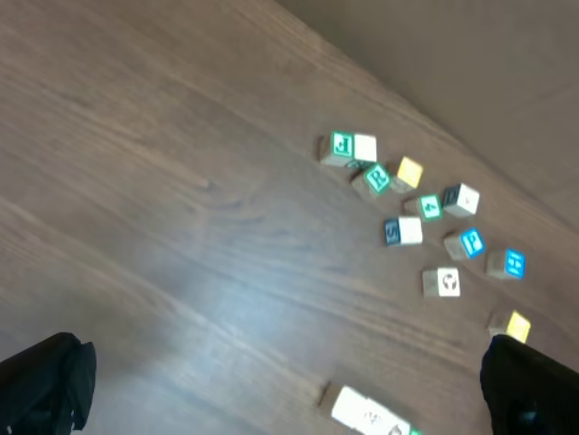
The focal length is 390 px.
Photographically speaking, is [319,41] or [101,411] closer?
[101,411]

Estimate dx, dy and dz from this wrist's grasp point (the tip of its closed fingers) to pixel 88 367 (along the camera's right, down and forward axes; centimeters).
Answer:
(-4.8, 0.5, 0.5)

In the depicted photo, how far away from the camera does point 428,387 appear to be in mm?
471

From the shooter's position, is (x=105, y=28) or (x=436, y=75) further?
(x=436, y=75)

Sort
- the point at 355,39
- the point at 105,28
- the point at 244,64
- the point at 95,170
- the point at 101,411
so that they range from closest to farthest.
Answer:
the point at 101,411 < the point at 95,170 < the point at 105,28 < the point at 244,64 < the point at 355,39

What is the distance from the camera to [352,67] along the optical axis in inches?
20.65

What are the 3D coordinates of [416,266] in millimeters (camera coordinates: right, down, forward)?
(160, 62, 499)

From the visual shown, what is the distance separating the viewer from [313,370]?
0.424 meters

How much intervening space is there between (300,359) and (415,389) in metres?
0.151

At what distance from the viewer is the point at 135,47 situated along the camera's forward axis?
423 millimetres

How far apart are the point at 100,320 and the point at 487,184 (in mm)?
528

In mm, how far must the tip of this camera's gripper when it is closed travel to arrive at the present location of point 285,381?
345

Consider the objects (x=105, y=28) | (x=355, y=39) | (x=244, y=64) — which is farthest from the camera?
(x=355, y=39)

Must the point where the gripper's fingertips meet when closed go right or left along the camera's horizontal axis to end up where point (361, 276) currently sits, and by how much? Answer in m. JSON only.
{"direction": "right", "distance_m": 0.089}

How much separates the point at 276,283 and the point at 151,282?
13.1cm

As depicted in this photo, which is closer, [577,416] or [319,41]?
[577,416]

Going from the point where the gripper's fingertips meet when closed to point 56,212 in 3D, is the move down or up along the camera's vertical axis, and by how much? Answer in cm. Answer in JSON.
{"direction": "up", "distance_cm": 3.9}

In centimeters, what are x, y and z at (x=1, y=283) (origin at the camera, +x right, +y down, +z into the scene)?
(-25.6, 5.9, 33.6)

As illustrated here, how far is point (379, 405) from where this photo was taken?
0.415 metres

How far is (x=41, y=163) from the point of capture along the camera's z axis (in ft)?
1.204

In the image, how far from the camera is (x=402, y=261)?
19.41 inches

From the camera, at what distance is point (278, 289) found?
42.8cm

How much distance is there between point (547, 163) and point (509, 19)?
0.706 ft

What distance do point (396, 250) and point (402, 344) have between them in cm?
11.2

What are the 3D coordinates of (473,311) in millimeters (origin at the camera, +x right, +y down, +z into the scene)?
(239, 122, 518)

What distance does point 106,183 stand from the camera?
1.263ft

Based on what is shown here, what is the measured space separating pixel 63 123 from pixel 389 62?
0.390m
